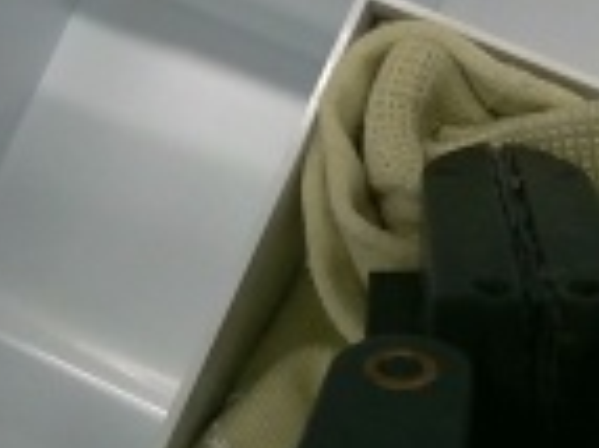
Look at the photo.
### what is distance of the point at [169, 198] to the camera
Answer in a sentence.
The point at [169, 198] sits 164 mm from the camera.

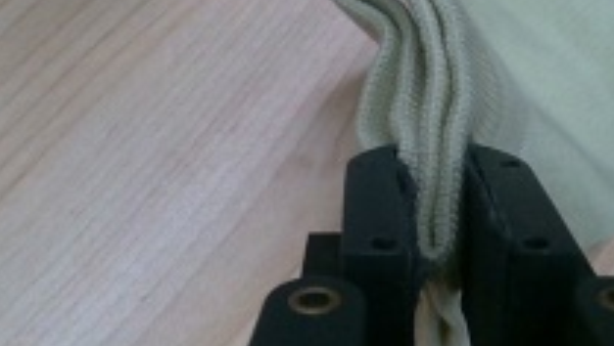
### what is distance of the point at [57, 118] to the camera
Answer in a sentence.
The point at [57, 118] sits 169 mm from the camera.

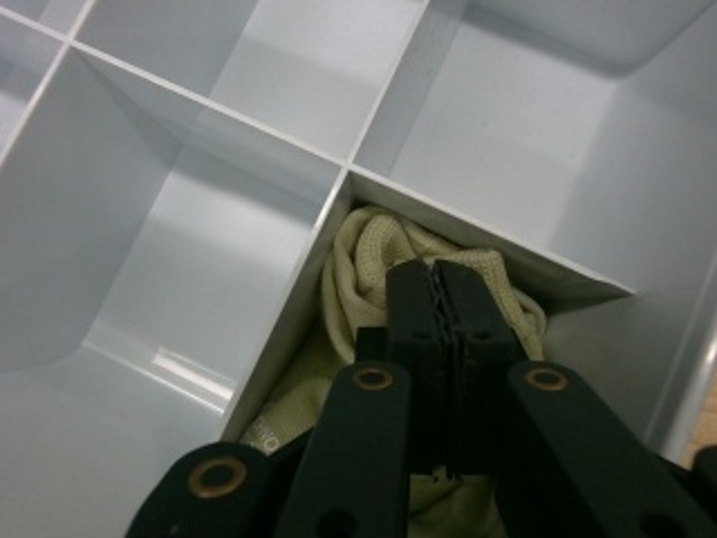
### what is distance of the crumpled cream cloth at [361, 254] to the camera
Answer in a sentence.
The crumpled cream cloth at [361, 254] sits 93 mm from the camera.

